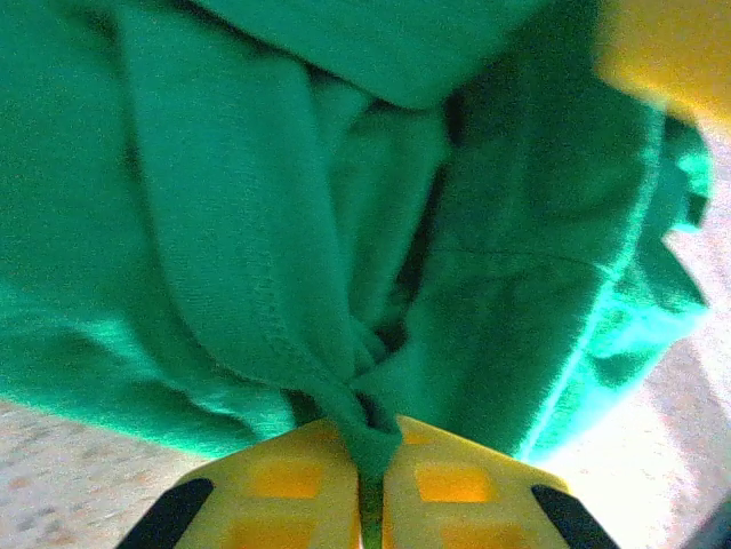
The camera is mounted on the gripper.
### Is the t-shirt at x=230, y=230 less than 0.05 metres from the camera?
Nope

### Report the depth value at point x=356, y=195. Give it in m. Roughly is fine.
0.13 metres

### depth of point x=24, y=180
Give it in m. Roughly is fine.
0.09 metres

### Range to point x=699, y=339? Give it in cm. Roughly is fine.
31 centimetres

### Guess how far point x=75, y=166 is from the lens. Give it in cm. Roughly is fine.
9 centimetres

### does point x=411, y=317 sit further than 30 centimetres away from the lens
Nope

